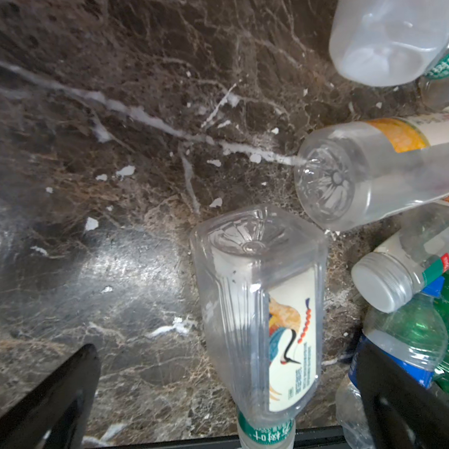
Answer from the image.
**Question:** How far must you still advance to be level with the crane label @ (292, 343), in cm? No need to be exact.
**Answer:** ~2 centimetres.

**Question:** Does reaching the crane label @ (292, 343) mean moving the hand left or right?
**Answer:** Right.

